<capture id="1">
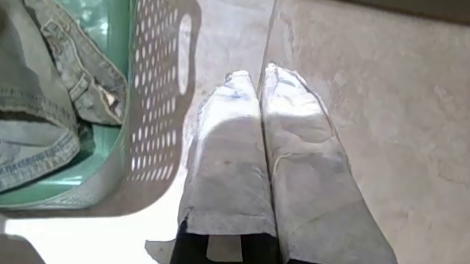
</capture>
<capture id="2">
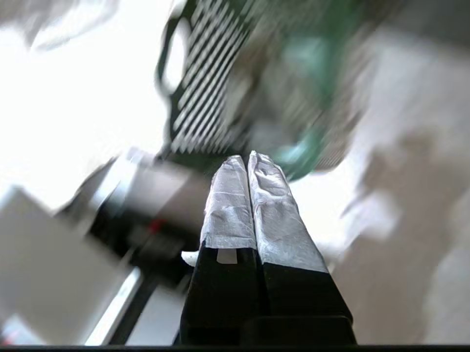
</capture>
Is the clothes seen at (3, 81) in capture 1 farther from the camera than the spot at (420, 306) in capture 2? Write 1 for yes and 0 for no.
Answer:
0
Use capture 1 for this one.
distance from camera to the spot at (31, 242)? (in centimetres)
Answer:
65.4 cm
